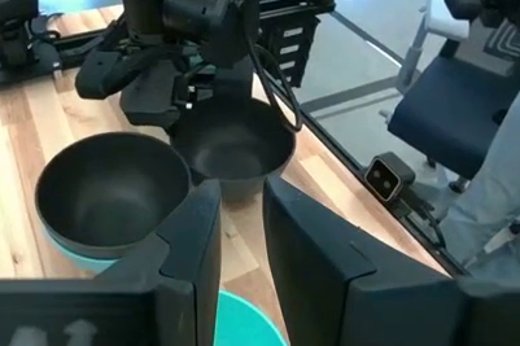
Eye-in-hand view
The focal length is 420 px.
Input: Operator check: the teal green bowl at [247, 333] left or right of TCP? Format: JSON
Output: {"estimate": "right"}
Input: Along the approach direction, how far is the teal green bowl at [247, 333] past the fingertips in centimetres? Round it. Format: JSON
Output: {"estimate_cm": 17}
